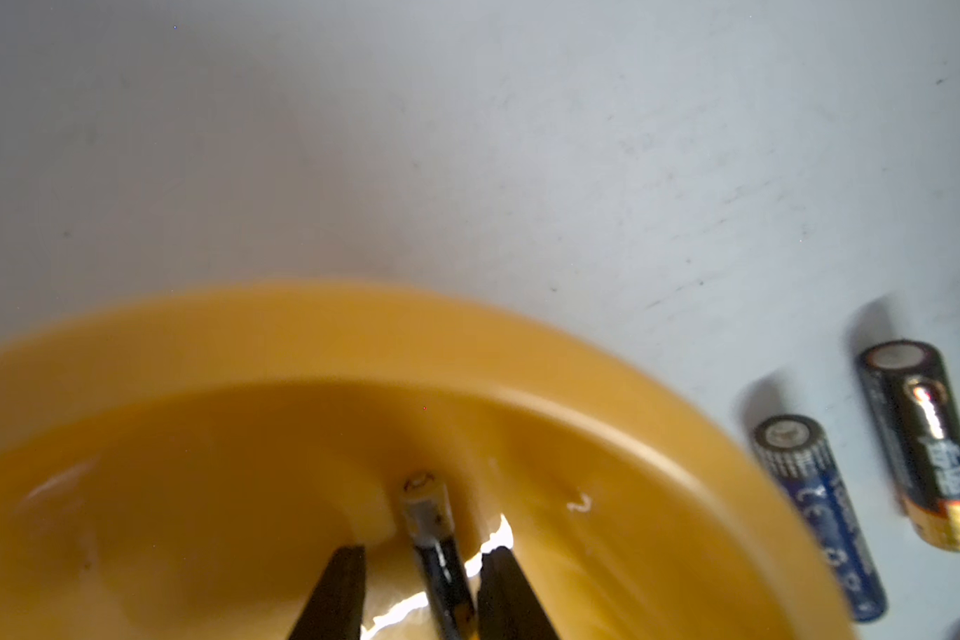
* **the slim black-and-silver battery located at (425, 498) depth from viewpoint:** 93 mm
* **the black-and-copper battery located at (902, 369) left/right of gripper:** right
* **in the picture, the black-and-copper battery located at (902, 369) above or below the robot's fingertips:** above
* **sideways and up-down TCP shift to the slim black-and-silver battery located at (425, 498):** 0 mm left and 13 mm up
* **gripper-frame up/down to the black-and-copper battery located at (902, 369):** 27 mm up
